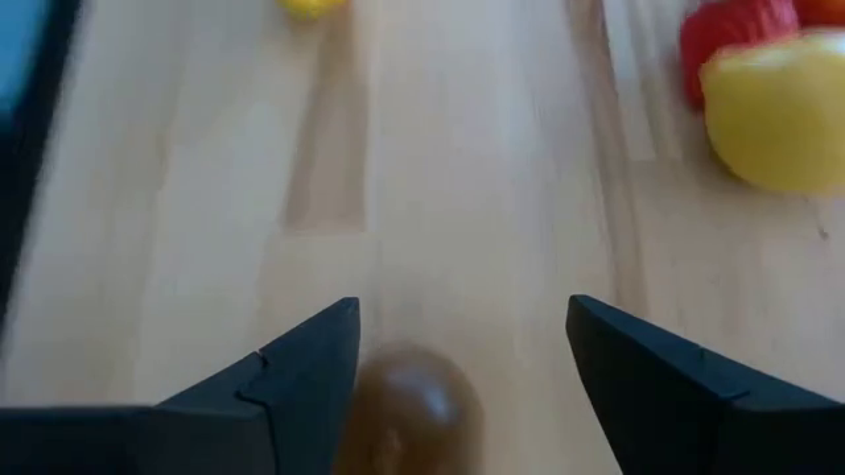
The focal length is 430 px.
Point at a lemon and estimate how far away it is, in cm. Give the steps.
Location: (773, 85)
Opposite edges: (773, 44), (773, 189)
Size in the image = 189 - 44 = 145 px
True size ~ 4.2 cm
Depth = focal length * true size / size in the image = 430 * 4.2 / 145 = 12.5 cm
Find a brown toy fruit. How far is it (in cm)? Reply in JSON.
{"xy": [412, 436], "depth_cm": 13.3}
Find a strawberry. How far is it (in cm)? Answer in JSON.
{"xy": [743, 24], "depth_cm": 13.3}
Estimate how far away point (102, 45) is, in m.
0.19
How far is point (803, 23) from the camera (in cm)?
14.6
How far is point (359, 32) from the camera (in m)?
0.18
